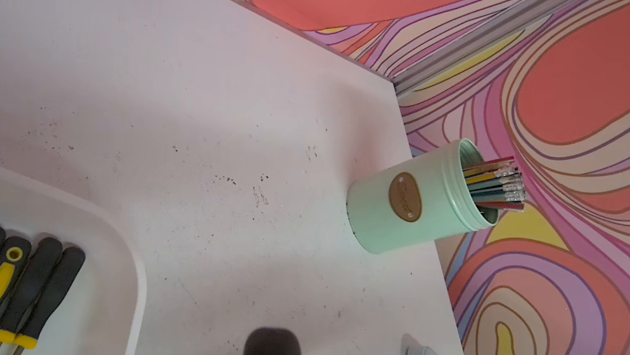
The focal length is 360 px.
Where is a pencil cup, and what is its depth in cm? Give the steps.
Position in the image: (412, 204)
Endpoints: (348, 219), (466, 185)
Span in pixels = √((466 − 348)² + (219 − 185)²) = 123 px
Physical span ≈ 15.3 cm
Depth = focal length × physical span ÷ span in pixels = 360 × 15.3 ÷ 123 = 44.8 cm
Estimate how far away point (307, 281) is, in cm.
40.8
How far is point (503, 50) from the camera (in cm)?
65.1
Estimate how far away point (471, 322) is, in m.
0.657
